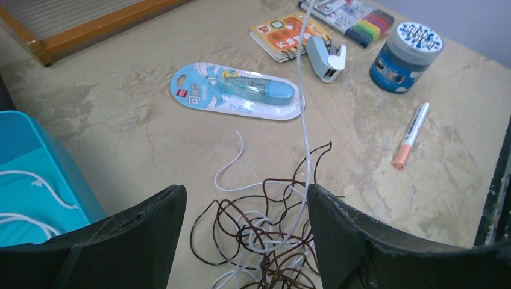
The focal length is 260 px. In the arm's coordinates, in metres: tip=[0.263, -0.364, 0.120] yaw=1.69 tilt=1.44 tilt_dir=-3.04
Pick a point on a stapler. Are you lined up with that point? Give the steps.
Stapler: at (327, 60)
Spot straight below the gripper: (239, 240)
Error right in the picture: about 0.104 m
Error up in the picture: about 0.220 m
Picture right, in the arm's axes = (cos(yaw), sin(yaw)) = (cos(1.69), sin(1.69)) = (-0.119, 0.993)
Picture up, in the arm's axes = (-sin(yaw), cos(yaw)) = (-0.993, -0.119)
Move = error right * picture right + error up * picture up = 0.104 * (-0.119, 0.993) + 0.220 * (-0.993, -0.119) = (-0.231, 0.077) m
Goal = tip + move = (0.263, -0.364) + (-0.231, 0.077) = (0.032, -0.287) m
Distance to move = sqrt((-0.231)^2 + 0.077^2) = 0.243 m
Lined up (within 0.02 m)? 0.243 >= 0.02, so no
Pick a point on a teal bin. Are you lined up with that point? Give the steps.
Teal bin: at (38, 165)
Spot straight below the gripper: (239, 240)
Error right in the picture: about -0.196 m
Error up in the picture: about 0.062 m
Picture right, in the arm's axes = (cos(yaw), sin(yaw)) = (cos(1.69), sin(1.69)) = (-0.119, 0.993)
Picture up, in the arm's axes = (-sin(yaw), cos(yaw)) = (-0.993, -0.119)
Move = error right * picture right + error up * picture up = -0.196 * (-0.119, 0.993) + 0.062 * (-0.993, -0.119) = (-0.038, -0.202) m
Goal = tip + move = (0.263, -0.364) + (-0.038, -0.202) = (0.225, -0.566) m
Distance to move = sqrt((-0.038)^2 + (-0.202)^2) = 0.206 m
Lined up (within 0.02 m)? 0.206 >= 0.02, so no
